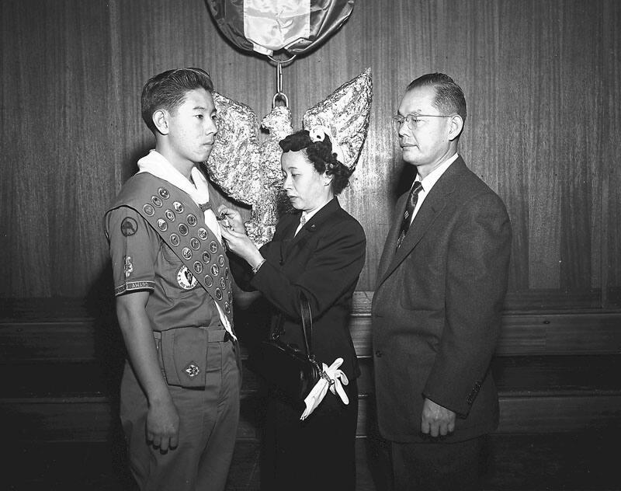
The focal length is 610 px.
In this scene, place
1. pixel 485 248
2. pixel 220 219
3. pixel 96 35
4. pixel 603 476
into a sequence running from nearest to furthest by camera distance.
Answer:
1. pixel 485 248
2. pixel 220 219
3. pixel 603 476
4. pixel 96 35

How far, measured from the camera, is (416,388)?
1.60 metres

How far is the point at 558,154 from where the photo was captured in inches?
124

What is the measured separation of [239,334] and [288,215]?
1217 mm

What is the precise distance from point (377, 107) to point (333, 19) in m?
0.48

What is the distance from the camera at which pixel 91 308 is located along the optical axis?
3168 millimetres

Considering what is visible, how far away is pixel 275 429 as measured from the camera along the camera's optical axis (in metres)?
1.77

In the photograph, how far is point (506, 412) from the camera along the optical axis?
266cm

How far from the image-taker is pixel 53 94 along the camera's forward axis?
10.2 feet

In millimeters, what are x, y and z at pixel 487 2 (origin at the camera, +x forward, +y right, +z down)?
(3068, 887, -1219)

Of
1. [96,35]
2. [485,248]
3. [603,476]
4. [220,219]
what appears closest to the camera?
[485,248]

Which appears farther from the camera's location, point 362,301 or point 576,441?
point 362,301

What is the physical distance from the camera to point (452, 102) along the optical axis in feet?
5.38

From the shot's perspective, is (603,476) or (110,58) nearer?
(603,476)

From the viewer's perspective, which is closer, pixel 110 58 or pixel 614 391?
pixel 614 391

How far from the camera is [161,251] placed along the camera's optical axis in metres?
1.49

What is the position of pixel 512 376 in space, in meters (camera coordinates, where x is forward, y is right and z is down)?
(2.86, 0.95, 0.61)

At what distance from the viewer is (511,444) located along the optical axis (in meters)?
2.62

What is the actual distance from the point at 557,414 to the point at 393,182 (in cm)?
134

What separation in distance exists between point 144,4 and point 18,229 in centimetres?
133

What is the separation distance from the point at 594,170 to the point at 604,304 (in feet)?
2.28

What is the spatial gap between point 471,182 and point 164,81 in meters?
0.83

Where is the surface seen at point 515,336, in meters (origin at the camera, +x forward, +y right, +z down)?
(3.11, 1.04, 0.46)
